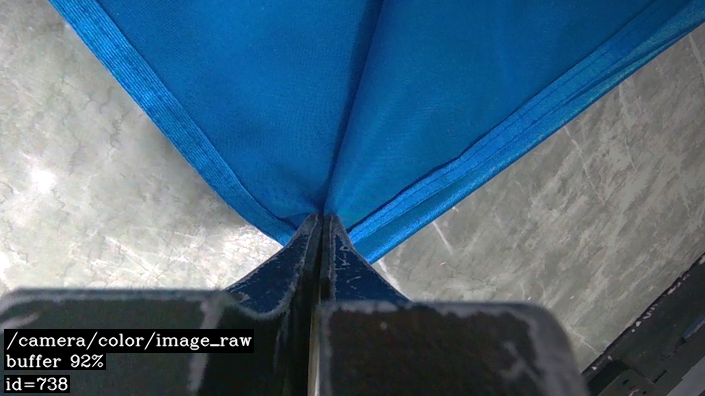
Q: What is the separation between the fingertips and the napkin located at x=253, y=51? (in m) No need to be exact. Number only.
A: 0.06
